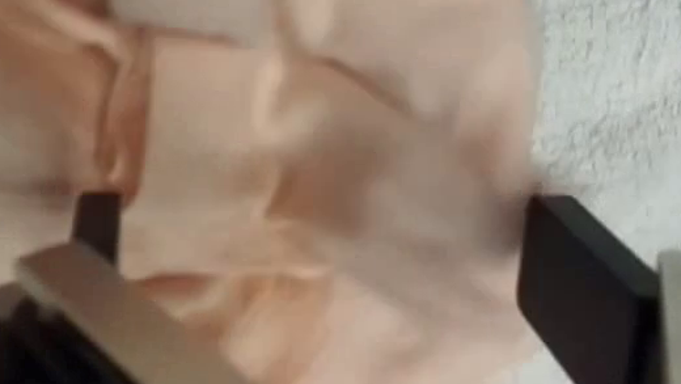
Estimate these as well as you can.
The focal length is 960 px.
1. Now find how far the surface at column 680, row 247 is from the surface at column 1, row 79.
24.3 centimeters
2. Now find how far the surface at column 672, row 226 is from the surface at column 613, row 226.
2.2 centimeters
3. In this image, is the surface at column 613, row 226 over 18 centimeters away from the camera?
yes
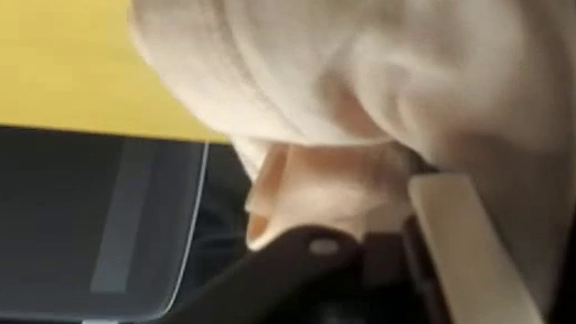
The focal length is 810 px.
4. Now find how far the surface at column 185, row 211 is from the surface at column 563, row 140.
80.0 centimeters
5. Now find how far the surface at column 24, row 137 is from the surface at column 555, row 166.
88.5 centimeters
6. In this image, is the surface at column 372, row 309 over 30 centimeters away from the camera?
no
